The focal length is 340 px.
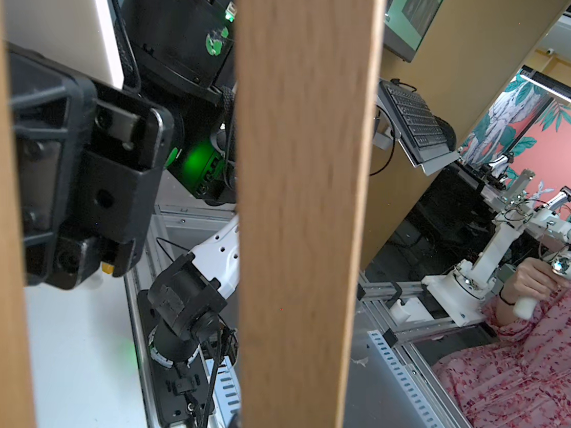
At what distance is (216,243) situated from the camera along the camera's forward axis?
0.433 metres

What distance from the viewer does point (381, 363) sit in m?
0.681

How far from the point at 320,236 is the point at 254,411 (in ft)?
0.115

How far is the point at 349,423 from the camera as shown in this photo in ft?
1.760

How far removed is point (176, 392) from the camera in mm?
439

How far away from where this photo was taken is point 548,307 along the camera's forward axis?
869 millimetres

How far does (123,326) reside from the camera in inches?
19.17

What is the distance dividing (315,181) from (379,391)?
0.665m

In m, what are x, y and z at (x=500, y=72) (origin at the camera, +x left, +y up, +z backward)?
(-0.663, 0.405, -1.085)

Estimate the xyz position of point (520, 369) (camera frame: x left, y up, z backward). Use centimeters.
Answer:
(-58.1, -36.2, -83.9)

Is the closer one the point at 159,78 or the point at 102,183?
the point at 102,183

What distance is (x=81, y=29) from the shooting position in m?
0.117

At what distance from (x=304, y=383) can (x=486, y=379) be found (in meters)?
1.006

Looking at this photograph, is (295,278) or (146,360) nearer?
(295,278)

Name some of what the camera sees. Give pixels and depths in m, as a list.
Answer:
- easel [305, 194]: 0.056 m

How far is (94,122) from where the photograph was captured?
4.60 inches

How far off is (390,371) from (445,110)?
758 mm

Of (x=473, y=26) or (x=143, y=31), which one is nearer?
(x=143, y=31)
